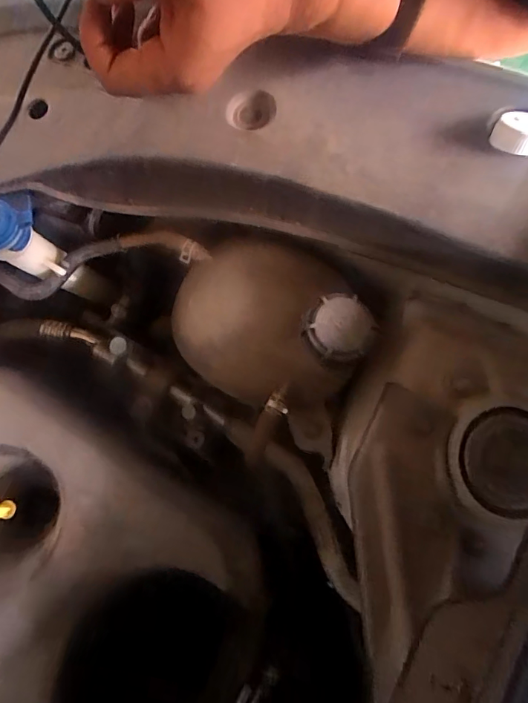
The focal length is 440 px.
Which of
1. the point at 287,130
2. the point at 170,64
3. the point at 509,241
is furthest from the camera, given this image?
the point at 287,130

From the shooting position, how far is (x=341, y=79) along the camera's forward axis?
34.2 cm

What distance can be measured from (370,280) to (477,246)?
0.125 metres

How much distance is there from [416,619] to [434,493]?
0.087 metres

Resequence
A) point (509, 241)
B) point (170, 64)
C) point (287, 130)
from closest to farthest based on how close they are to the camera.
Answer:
1. point (170, 64)
2. point (509, 241)
3. point (287, 130)

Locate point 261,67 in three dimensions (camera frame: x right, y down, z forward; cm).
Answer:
(-0.2, -23.8, 34.4)

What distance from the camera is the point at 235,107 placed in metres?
0.347

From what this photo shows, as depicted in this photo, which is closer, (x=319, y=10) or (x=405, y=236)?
(x=319, y=10)

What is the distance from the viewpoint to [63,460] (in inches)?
14.08

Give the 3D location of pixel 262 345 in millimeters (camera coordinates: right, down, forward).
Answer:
(-2, -5, 355)

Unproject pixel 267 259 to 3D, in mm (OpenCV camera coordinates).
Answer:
(3, -81, 375)

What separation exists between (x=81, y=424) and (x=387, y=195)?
31.3 cm

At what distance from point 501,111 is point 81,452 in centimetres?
42.4

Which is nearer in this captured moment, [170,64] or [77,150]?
[170,64]

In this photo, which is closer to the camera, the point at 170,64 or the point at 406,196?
the point at 170,64

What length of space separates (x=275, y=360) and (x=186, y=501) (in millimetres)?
135

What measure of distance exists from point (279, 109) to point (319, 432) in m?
0.276

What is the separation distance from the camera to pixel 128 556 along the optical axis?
0.332 meters

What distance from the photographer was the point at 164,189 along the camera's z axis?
36.9 centimetres

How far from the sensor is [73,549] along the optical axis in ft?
1.084

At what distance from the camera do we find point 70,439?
0.364 m

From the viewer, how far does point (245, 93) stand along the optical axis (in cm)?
34.5

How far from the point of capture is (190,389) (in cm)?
49.1
